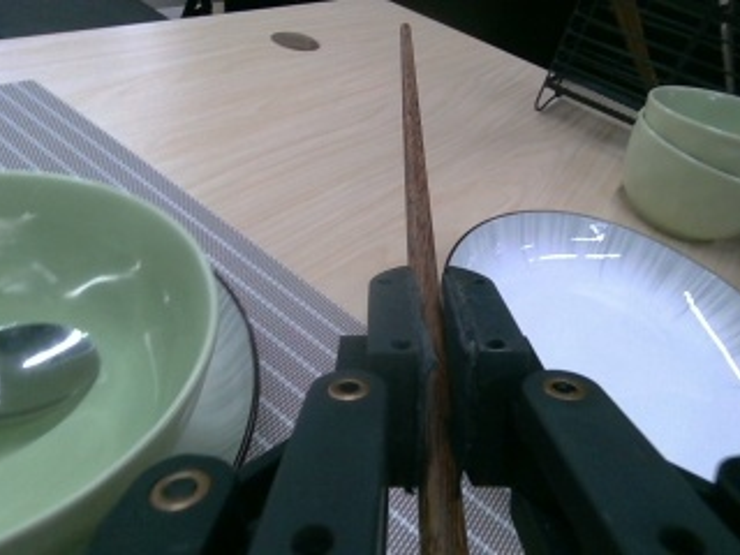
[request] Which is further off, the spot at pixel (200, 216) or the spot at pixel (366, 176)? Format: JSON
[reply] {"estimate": "spot at pixel (366, 176)"}
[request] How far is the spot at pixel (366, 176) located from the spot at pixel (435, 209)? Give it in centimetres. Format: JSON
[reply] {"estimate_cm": 5.3}
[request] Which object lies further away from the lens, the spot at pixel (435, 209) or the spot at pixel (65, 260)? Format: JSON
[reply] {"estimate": "spot at pixel (435, 209)"}
